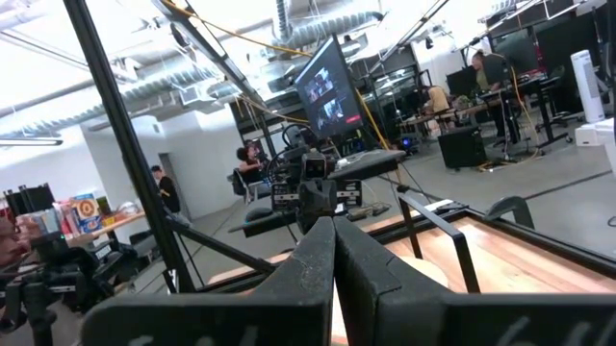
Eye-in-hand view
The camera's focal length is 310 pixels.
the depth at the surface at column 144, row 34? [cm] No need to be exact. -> Around 363 cm.
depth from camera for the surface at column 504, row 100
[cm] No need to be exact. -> 383 cm from the camera.
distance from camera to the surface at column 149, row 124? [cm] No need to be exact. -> Estimated at 501 cm.
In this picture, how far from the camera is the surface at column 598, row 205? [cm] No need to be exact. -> Somewhere near 219 cm.
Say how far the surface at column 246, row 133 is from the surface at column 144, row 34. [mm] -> approx 1970 mm
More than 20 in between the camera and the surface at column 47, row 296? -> yes
